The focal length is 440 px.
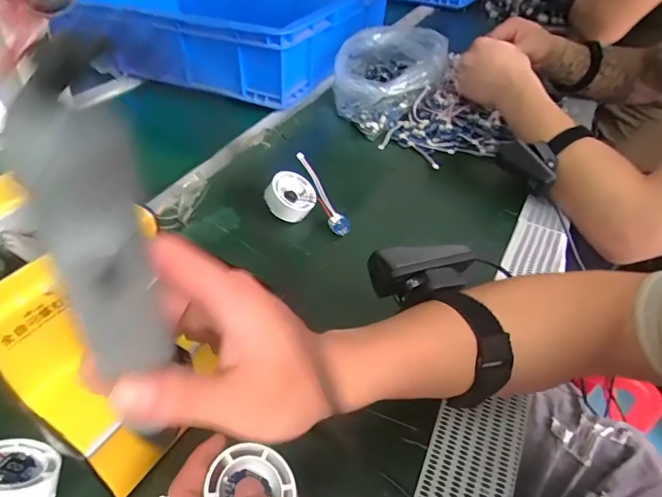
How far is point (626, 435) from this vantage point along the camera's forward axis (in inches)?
18.48

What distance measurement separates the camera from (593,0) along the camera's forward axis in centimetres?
108.8

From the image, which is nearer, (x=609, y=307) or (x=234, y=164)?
(x=609, y=307)

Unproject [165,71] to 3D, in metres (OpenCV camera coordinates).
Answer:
(-0.298, -0.315, 0.772)

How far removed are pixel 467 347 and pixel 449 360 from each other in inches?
0.51

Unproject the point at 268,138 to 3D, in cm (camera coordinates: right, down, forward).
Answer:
(-9.4, -15.7, 63.7)

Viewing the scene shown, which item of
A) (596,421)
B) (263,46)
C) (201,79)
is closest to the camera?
(596,421)

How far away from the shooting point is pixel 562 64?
0.795 metres

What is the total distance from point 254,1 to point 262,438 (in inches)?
47.29

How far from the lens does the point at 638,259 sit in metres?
0.524

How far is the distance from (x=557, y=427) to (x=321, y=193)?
35.0 cm

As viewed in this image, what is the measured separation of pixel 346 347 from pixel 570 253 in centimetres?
38.1

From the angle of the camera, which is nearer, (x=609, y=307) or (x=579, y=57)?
(x=609, y=307)

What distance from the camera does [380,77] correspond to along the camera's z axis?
84.5 centimetres

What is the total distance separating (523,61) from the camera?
625 mm

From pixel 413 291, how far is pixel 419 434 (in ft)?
0.364

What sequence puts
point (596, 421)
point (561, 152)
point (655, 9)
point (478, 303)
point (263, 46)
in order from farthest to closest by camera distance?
point (655, 9)
point (263, 46)
point (561, 152)
point (596, 421)
point (478, 303)

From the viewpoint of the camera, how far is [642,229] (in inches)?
19.70

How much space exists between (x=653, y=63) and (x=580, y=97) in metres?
0.123

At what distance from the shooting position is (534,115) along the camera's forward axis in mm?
616

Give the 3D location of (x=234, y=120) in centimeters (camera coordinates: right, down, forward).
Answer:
(-18.2, -23.6, 81.0)

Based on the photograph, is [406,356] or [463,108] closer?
[406,356]

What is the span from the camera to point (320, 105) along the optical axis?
73.3cm
